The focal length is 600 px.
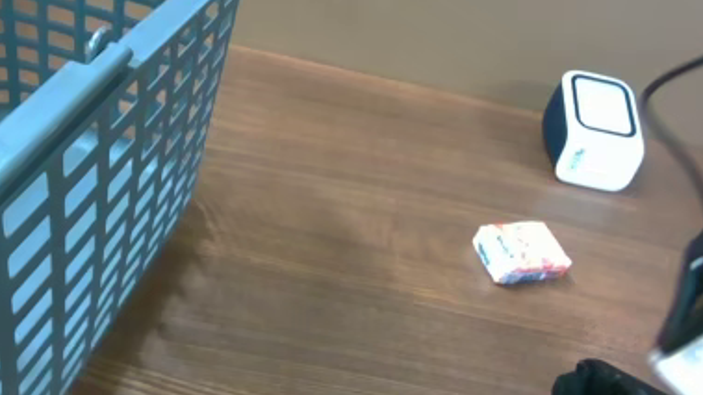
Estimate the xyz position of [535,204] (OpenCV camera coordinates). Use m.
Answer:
(0.197, 0.008, 0.681)

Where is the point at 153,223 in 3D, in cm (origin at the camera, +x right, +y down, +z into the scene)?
(-13.3, 1.8, 39.3)

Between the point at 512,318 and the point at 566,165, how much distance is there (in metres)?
0.237

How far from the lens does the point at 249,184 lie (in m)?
0.592

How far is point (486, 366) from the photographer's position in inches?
19.76

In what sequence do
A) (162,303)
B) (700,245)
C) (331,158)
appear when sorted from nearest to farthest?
(700,245) → (162,303) → (331,158)

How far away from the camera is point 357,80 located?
79.0 centimetres

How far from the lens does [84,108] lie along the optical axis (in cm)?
18.8

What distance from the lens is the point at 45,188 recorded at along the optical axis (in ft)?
0.731

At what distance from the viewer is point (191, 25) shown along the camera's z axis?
0.280m

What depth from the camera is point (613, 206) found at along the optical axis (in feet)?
2.340

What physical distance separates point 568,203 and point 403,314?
0.914 feet

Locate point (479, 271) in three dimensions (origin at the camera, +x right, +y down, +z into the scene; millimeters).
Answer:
(117, 69, 580)

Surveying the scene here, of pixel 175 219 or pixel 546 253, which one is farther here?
pixel 546 253

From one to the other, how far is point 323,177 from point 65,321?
365mm

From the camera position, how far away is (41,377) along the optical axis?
29.5 cm

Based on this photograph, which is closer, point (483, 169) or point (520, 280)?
point (520, 280)

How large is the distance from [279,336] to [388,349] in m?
0.088

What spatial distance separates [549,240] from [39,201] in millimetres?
490

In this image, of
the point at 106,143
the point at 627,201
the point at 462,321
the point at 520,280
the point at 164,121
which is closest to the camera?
the point at 106,143

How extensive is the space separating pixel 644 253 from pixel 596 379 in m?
0.627

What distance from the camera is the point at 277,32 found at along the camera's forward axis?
0.782 m

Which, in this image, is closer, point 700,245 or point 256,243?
point 700,245
